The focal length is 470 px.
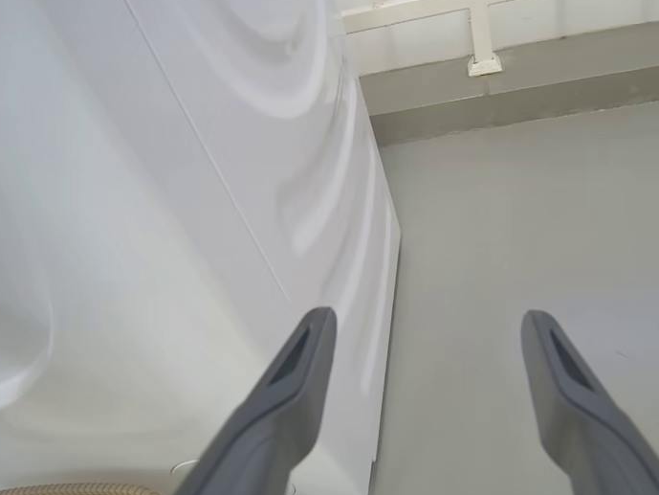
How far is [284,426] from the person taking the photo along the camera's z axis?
7.7 centimetres

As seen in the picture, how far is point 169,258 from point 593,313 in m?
0.482

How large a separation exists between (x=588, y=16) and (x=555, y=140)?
0.327 metres

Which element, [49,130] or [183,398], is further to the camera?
[183,398]

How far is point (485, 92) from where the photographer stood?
890mm

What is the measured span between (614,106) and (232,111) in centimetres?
86.1

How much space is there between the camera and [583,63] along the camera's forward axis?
864 mm

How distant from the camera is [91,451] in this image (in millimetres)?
385

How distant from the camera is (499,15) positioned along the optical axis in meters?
0.942

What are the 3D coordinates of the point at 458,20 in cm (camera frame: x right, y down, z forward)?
(26.1, -46.4, 92.3)

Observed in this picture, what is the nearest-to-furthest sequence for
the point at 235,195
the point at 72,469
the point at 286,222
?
1. the point at 235,195
2. the point at 286,222
3. the point at 72,469

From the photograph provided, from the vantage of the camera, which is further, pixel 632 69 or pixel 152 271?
pixel 632 69

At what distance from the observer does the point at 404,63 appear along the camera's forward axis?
1.016 meters

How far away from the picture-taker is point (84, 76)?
194 mm

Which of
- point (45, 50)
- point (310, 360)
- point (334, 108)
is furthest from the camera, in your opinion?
point (334, 108)

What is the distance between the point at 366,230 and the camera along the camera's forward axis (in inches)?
21.54

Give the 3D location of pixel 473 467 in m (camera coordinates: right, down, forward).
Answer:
(0.137, 0.211, 0.434)

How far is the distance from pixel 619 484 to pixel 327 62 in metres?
0.466

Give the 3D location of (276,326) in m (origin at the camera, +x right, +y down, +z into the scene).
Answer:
(-0.032, 0.050, 0.311)

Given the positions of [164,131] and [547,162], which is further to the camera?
[547,162]

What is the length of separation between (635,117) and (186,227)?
894 mm

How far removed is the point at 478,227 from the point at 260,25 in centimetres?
48.3

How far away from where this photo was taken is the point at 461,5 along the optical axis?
846 millimetres
